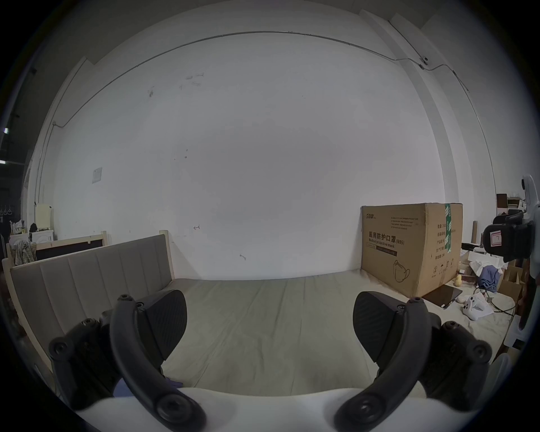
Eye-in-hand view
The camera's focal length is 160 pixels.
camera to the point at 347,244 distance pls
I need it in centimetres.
112.1 cm
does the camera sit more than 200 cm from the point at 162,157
no
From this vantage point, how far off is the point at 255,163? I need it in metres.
1.086 m
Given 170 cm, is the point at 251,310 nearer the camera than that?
yes
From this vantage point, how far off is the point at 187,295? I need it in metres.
0.803 m
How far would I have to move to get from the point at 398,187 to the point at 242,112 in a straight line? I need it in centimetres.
147.2 cm
